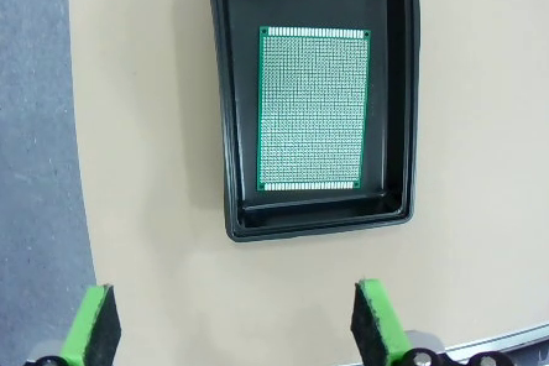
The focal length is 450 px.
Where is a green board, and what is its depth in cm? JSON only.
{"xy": [313, 68], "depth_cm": 30.6}
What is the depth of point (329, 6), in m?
0.293
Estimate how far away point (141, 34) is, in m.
0.294
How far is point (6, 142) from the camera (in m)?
1.180
